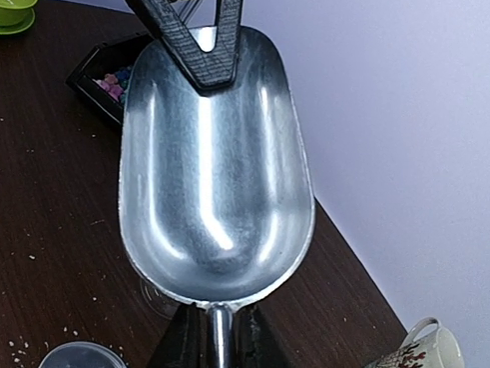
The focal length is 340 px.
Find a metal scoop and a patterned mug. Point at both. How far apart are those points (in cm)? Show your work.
Metal scoop: at (217, 199), depth ≈ 12.8 cm
Patterned mug: at (432, 356), depth ≈ 30.8 cm
Difference in the image plane ≈ 38.3 cm
Depth difference = 30.8 - 12.8 = 18.0 cm
Total distance = sqrt(difference in the image plane^2 + depth difference^2) = sqrt(38.3^2 + 18.0^2) = 42.3 cm
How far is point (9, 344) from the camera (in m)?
0.21
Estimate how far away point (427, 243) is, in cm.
53.9
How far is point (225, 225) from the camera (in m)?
0.12
